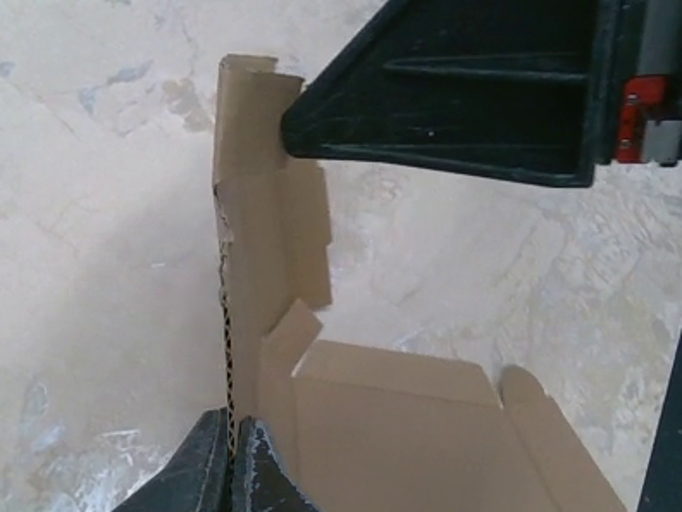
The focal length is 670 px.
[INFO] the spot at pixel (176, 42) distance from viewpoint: 54.8 cm
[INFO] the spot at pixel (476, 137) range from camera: 17.3 cm
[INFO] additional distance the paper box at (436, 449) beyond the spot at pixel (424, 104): 18.6 cm
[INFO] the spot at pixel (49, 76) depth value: 49.9 cm
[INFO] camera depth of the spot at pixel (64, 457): 34.0 cm
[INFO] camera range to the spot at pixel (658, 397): 44.5 cm
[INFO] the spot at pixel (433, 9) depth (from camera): 16.1 cm
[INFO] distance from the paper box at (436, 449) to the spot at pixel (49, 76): 38.8 cm
